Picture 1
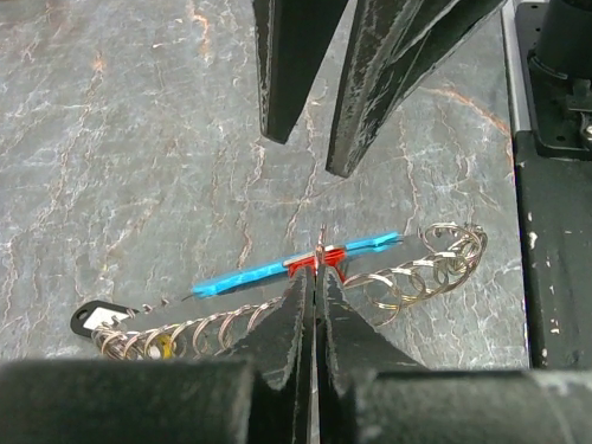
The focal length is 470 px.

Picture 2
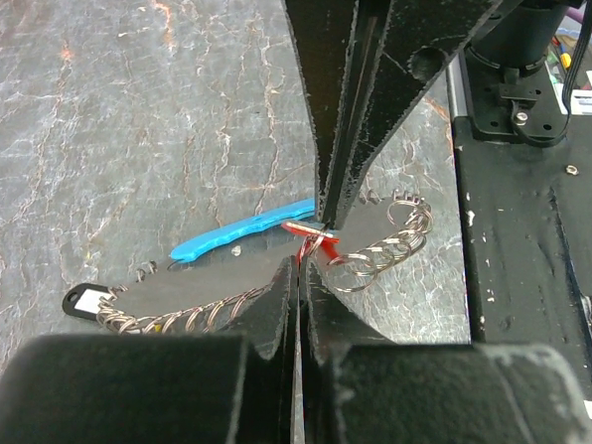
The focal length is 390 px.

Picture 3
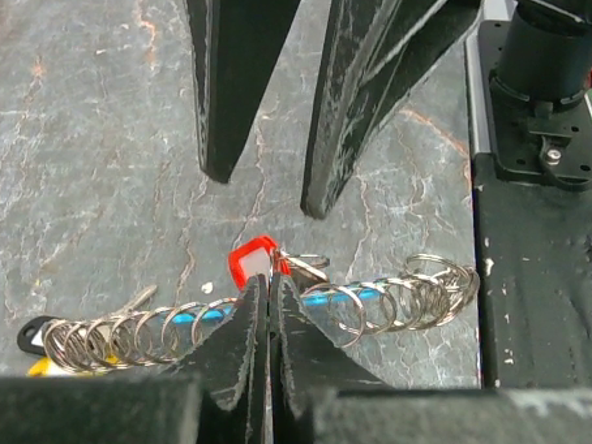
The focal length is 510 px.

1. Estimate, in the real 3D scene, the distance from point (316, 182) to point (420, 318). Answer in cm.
6.5
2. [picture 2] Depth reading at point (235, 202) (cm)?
28.3
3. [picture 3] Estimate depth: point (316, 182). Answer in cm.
13.5
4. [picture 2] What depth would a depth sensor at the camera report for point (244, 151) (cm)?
30.8
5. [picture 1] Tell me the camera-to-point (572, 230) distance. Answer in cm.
27.1
